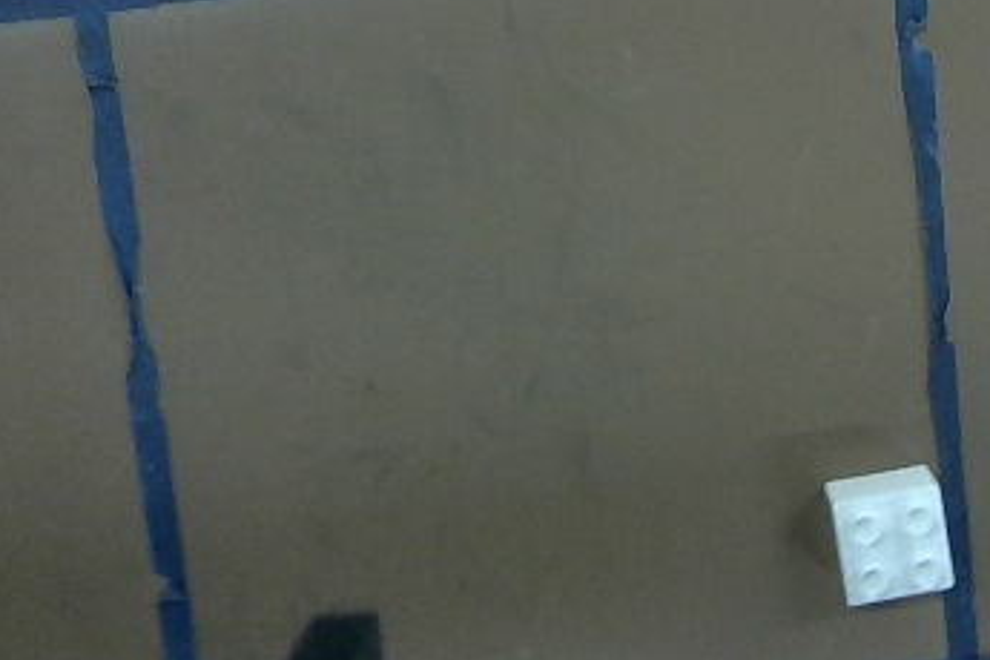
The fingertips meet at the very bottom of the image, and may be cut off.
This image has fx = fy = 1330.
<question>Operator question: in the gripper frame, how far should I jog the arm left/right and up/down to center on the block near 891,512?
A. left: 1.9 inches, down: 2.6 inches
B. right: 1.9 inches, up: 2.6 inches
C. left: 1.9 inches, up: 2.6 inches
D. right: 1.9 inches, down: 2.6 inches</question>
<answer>D</answer>
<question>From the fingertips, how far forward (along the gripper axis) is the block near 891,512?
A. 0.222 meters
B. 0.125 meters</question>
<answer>A</answer>
